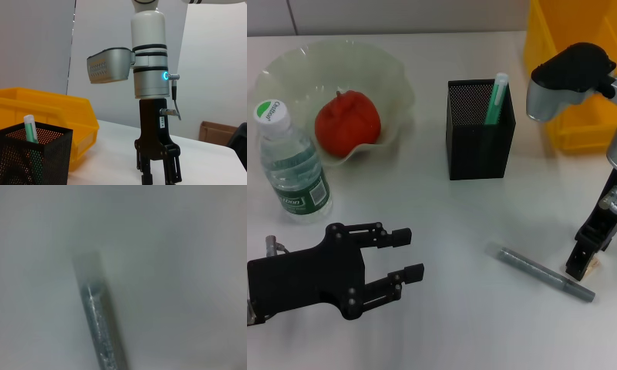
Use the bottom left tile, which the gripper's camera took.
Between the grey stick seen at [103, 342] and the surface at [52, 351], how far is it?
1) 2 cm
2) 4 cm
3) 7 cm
2
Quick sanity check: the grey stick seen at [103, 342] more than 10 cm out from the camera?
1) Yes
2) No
1
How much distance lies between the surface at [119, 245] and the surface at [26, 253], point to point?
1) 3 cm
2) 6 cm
2
